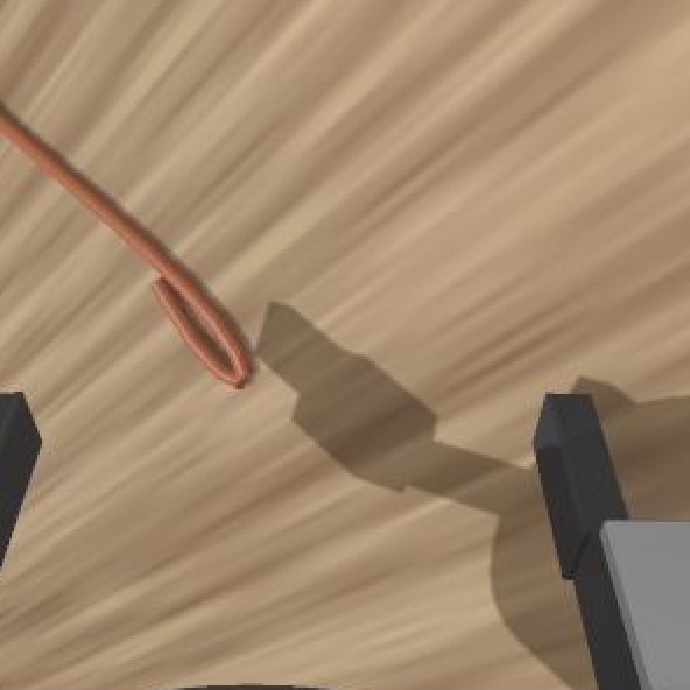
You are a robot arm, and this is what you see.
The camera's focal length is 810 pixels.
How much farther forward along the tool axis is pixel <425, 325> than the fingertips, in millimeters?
22 millimeters.
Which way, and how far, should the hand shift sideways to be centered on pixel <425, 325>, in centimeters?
It comes to 2.6 centimeters to the right.
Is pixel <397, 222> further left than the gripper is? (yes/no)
No
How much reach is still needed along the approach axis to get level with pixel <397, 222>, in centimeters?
Looks like 3.4 centimeters.
